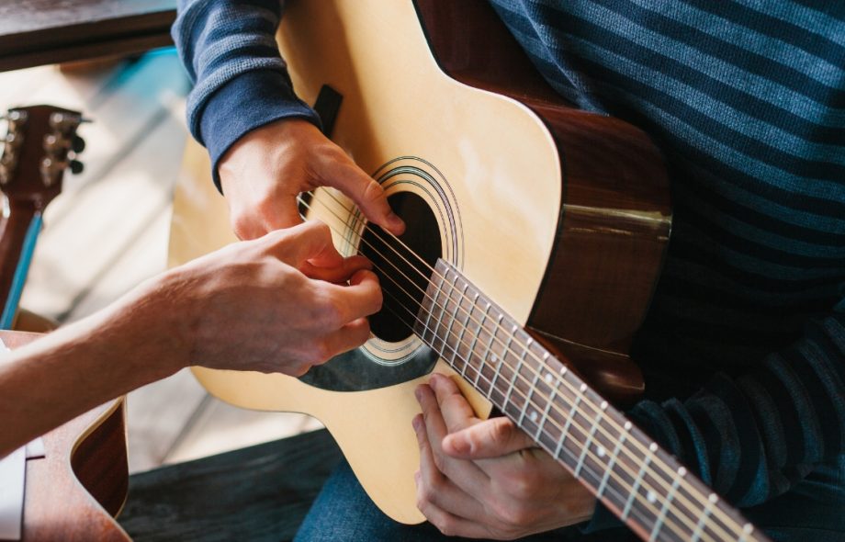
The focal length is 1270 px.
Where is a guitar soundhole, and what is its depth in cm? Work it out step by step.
Location: (402, 265)
Edge pixels: (391, 341), (413, 194)
Span in the image = √((413 - 391)² + (341 - 194)²) = 149 px
True span ≈ 9.7 cm
Distance from the camera = focal length × true span / span in the image = 1270 × 9.7 / 149 = 82.7 cm
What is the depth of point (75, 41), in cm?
98.3
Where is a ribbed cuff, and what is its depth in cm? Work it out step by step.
Location: (248, 111)
Edge pixels: (200, 138), (290, 86)
Span in the image = √((290 - 200)² + (138 - 86)²) = 104 px
True span ≈ 7.3 cm
Distance from the camera = focal length × true span / span in the image = 1270 × 7.3 / 104 = 89.1 cm
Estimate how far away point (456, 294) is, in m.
0.772
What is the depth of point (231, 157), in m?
0.892
